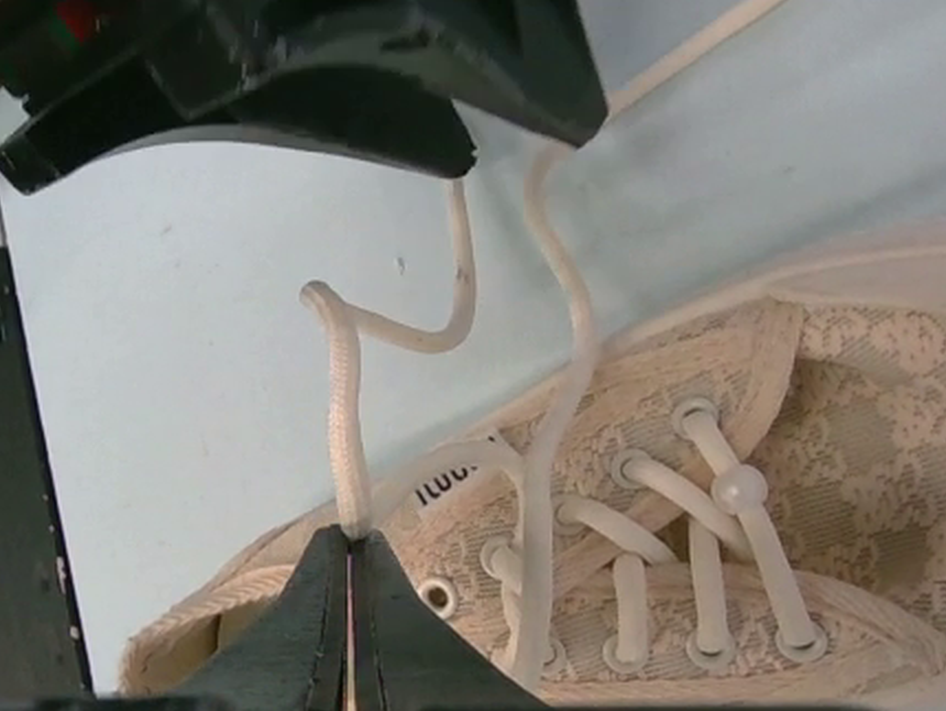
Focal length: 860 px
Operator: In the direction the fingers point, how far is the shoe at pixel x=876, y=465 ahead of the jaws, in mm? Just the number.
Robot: 20
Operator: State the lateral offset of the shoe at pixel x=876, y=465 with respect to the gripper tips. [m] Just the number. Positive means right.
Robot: 0.102
